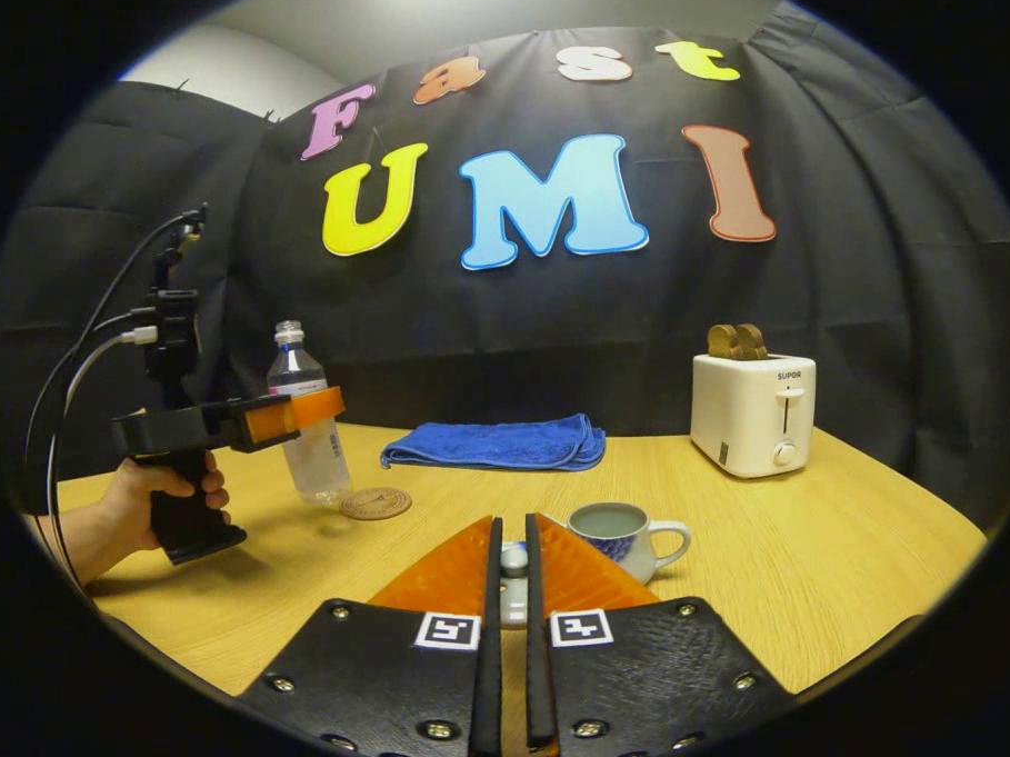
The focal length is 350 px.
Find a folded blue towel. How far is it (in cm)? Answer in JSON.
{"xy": [497, 444], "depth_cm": 56.7}
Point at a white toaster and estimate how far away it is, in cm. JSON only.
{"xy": [752, 415], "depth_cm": 34.7}
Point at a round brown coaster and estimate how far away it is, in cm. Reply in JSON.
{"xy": [376, 501], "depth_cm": 38.7}
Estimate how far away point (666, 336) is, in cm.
58.0
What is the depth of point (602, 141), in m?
0.573
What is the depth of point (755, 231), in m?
0.514
